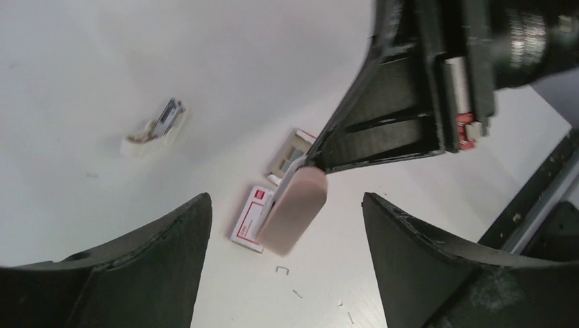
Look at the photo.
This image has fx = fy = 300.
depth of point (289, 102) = 40.5 centimetres.
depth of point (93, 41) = 37.8 centimetres.
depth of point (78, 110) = 34.2 centimetres.
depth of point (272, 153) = 37.3 centimetres.
